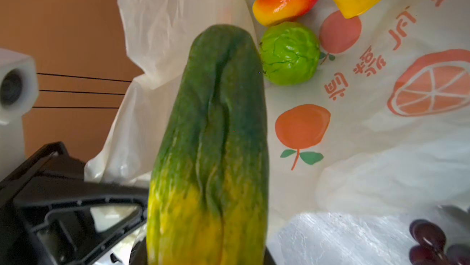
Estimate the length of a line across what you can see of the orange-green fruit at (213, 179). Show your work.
Actual size ≈ 3.8 cm
Edges: (151, 176), (267, 182)
Apparent size = sqrt((267 - 151)^2 + (182 - 176)^2) = 116 px
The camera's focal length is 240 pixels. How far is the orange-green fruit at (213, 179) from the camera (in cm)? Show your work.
Distance from the camera = focal length * actual size / apparent size = 240 * 3.8 / 116 = 7.9 cm
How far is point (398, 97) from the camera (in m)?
0.188
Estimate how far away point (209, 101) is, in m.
0.087
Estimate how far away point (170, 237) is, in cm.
7.0
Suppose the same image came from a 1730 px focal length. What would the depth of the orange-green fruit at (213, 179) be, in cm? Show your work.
Distance from the camera = focal length * actual size / apparent size = 1730 * 3.8 / 116 = 56.7 cm
